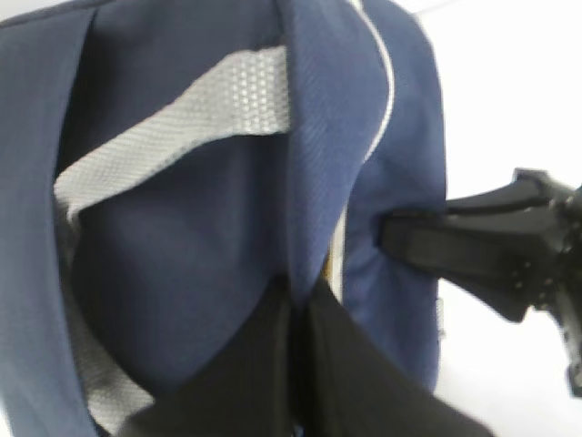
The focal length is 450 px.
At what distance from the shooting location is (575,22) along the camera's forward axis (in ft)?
1.977

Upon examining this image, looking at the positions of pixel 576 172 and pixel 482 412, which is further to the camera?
pixel 482 412

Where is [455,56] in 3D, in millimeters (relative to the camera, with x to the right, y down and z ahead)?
(252, -225, 693)

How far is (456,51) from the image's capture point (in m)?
0.689

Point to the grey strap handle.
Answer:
[183, 114]

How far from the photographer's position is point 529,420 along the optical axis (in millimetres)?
790

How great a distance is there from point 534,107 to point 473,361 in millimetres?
445

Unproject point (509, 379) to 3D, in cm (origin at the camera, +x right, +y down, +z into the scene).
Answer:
(38.0, 30.5, 78.4)

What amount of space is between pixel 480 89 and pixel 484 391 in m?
0.525

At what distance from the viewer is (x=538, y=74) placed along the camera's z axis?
2.120 feet

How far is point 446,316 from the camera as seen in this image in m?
0.803

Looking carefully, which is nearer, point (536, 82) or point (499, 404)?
point (536, 82)

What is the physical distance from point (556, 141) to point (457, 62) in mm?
185

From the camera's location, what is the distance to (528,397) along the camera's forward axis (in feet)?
2.560

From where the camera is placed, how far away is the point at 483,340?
78.5cm

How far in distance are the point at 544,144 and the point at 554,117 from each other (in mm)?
39

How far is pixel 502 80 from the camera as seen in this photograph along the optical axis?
0.675 metres
